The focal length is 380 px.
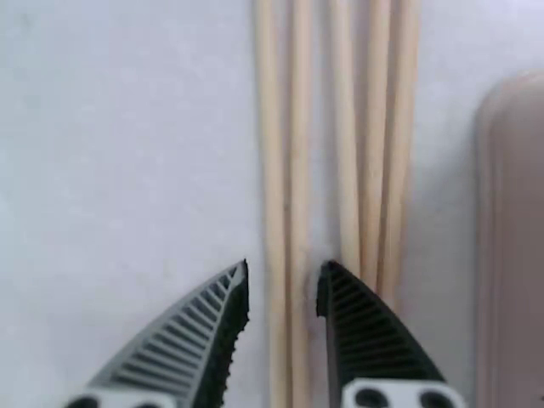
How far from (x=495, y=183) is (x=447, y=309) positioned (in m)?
0.04

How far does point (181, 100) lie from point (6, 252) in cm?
8.2

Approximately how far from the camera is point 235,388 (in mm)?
138

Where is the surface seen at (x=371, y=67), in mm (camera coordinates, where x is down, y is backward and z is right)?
(-42, -119, 30)

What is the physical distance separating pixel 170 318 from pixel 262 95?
7.2cm

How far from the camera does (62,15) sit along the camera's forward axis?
124 millimetres

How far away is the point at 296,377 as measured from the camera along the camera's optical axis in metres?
0.14

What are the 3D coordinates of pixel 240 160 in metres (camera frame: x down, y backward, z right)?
(-0.015, -0.127, -0.011)

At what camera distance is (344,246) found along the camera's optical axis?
0.13 meters

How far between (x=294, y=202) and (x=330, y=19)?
5.8cm

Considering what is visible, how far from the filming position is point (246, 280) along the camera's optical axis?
0.414ft

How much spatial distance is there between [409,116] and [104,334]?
128 mm

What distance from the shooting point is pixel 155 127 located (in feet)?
0.42

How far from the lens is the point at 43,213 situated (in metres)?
0.13

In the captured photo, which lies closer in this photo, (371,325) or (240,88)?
(371,325)

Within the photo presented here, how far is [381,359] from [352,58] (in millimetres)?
87

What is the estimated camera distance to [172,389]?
0.08 meters

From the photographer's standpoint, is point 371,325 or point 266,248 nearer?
point 371,325

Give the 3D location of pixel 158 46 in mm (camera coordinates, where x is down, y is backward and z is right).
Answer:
(-51, -124, -37)

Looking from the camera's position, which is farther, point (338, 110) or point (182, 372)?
point (338, 110)

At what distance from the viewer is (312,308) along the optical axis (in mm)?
133
